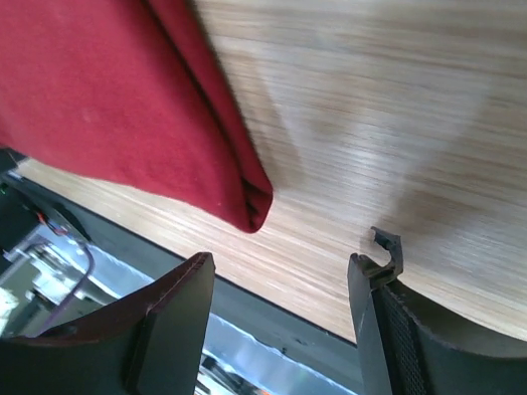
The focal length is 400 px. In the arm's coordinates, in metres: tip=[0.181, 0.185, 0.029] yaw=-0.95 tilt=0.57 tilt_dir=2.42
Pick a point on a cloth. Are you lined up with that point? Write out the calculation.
Cloth: pixel (95, 76)
Spot straight below the gripper: (307, 220)
Gap right in the picture ≈ -0.079 m
Gap up in the picture ≈ 0.048 m
Picture right, in the arm's axes = (cos(yaw), sin(yaw)) = (cos(-0.95), sin(-0.95)) = (0.582, -0.813)
Picture up, in the arm's axes = (-sin(yaw), cos(yaw)) = (0.813, 0.582)
Move = gap right × picture right + gap up × picture up = -0.079 × (0.582, -0.813) + 0.048 × (0.813, 0.582) = (-0.007, 0.092) m
Goal = tip + move = (0.181, 0.185) + (-0.007, 0.092) = (0.174, 0.277) m
Length of the move = √((-0.007)² + 0.092²) = 0.092 m
Lined up (within 0.02 m)? 0.092 ≥ 0.02, so no
